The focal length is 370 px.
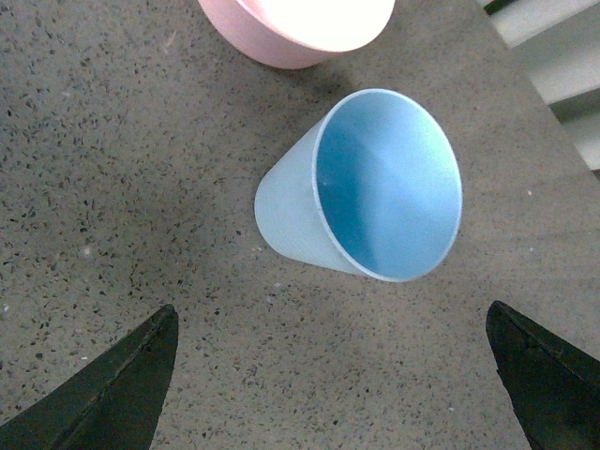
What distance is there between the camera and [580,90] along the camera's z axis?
36.7cm

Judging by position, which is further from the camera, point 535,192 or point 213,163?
point 535,192

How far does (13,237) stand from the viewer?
152mm

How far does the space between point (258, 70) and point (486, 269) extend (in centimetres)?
23.1

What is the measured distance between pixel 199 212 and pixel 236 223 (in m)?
0.021

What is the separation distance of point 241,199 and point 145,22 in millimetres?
101

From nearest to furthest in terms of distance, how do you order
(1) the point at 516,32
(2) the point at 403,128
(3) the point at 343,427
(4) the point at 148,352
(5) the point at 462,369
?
(4) the point at 148,352 < (2) the point at 403,128 < (3) the point at 343,427 < (5) the point at 462,369 < (1) the point at 516,32

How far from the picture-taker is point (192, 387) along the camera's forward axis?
0.180 m

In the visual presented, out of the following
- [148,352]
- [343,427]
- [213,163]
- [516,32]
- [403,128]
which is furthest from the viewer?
[516,32]

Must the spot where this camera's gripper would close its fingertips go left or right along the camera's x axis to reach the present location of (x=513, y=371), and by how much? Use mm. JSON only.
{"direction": "right", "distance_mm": 44}

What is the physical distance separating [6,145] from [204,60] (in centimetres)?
10.2

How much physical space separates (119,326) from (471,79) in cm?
32.4

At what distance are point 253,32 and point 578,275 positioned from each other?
1.272 feet

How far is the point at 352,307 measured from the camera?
0.759ft

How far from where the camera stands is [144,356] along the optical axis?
0.262ft

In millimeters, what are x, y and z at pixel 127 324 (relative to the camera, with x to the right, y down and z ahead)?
(-79, 43, 169)

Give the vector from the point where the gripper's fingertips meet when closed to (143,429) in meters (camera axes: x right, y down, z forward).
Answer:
(-0.042, 0.022, -0.018)

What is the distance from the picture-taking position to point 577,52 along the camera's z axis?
34.8 centimetres

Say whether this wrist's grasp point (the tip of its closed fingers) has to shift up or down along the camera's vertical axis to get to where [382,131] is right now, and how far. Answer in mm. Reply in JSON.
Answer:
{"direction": "up", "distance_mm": 67}

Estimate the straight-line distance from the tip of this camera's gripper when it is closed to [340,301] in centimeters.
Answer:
13.0

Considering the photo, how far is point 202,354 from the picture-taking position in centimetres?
18.4

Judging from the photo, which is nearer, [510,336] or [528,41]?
[510,336]

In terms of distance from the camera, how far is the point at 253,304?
200 mm

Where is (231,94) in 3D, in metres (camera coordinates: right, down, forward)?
(-0.038, -0.075, 0.206)

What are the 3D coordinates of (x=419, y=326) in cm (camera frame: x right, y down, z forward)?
(8.2, 6.7, 25.7)

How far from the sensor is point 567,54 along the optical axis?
0.353 metres

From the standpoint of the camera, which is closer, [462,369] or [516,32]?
[462,369]
